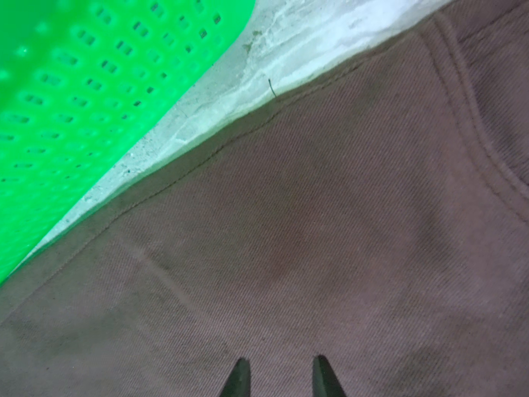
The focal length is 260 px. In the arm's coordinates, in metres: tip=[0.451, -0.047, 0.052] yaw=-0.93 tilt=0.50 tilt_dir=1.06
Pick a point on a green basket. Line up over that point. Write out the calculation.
Green basket: pixel (29, 119)
Where the gripper would land: (291, 332)
Offset right in the picture ~ -0.064 m
Offset up in the picture ~ 0.079 m
Picture right, in the arm's axes = (cos(yaw), sin(yaw)) = (cos(-0.93), sin(-0.93)) = (0.598, -0.802)
Picture up, in the arm's axes = (-sin(yaw), cos(yaw)) = (0.802, 0.598)
Move = offset right * picture right + offset up * picture up = -0.064 * (0.598, -0.802) + 0.079 * (0.802, 0.598) = (0.025, 0.099) m
Target = tip + move = (0.451, -0.047) + (0.025, 0.099) = (0.476, 0.052) m
Length of the move = sqrt(0.025**2 + 0.099**2) = 0.102 m
Already lined up (within 0.02 m)? 0.102 >= 0.02, so no
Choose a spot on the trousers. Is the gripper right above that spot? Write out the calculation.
Trousers: pixel (326, 238)
Where the gripper would land: (291, 332)
Offset right in the picture ~ 0.017 m
Offset up in the picture ~ 0.043 m
Picture right, in the arm's axes = (cos(yaw), sin(yaw)) = (cos(-0.93), sin(-0.93)) = (0.598, -0.802)
Picture up, in the arm's axes = (-sin(yaw), cos(yaw)) = (0.802, 0.598)
Move = offset right * picture right + offset up * picture up = 0.017 * (0.598, -0.802) + 0.043 * (0.802, 0.598) = (0.045, 0.012) m
Target = tip + move = (0.451, -0.047) + (0.045, 0.012) = (0.496, -0.035) m
Length of the move = sqrt(0.045**2 + 0.012**2) = 0.047 m
Lined up (within 0.02 m)? 0.047 >= 0.02, so no
